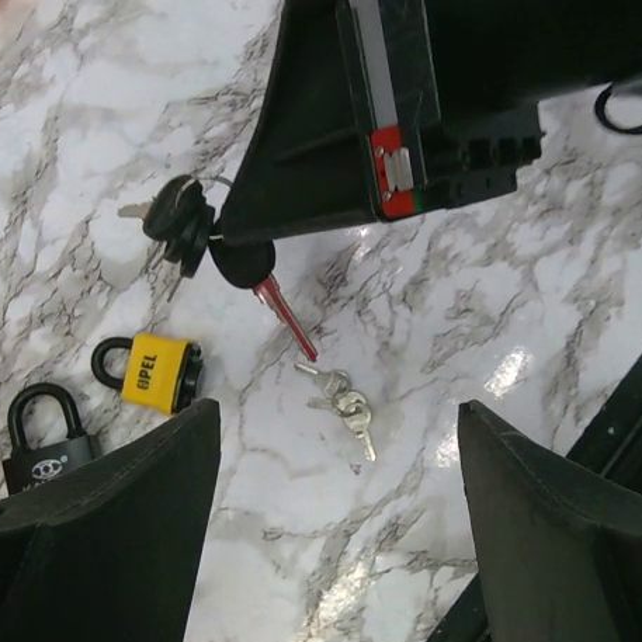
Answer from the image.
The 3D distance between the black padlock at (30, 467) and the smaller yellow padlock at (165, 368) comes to 9.7 centimetres.
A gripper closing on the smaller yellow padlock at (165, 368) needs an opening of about 4.3 centimetres.
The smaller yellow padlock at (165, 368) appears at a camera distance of 33.4 centimetres.
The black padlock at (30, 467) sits 32.4 centimetres from the camera.
